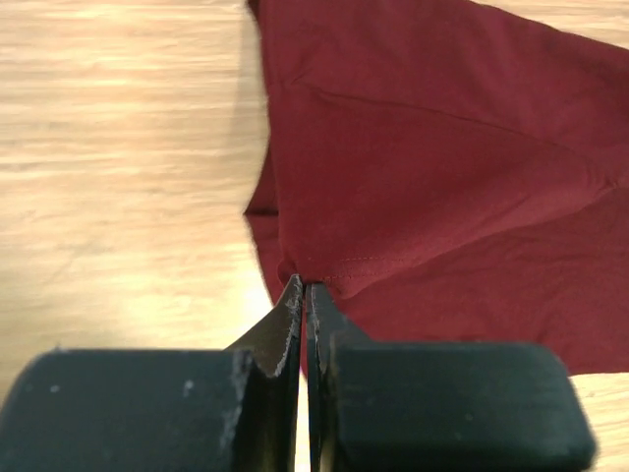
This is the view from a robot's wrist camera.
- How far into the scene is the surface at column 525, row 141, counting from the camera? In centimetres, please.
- 31.5cm.
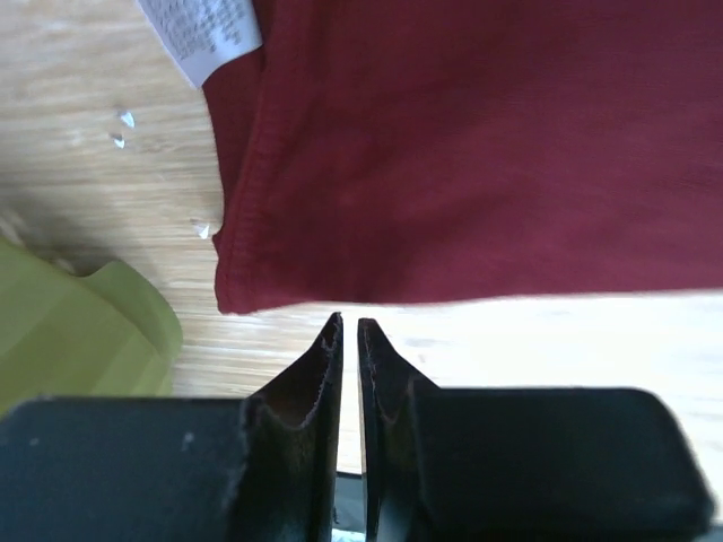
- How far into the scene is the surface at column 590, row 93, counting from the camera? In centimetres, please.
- 10.0cm.
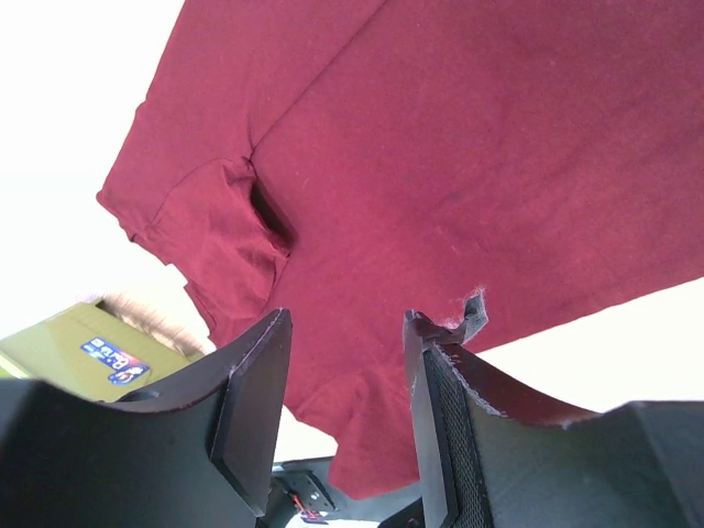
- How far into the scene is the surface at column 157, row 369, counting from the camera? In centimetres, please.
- 56.5cm.
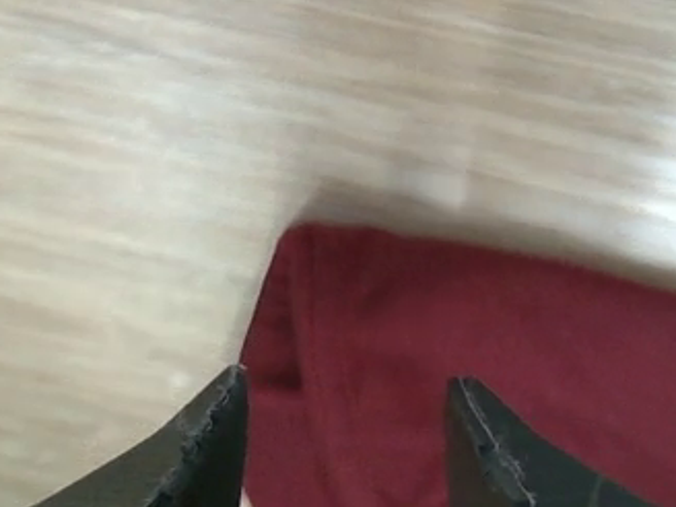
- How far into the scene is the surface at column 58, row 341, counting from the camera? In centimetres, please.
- 21.6cm.
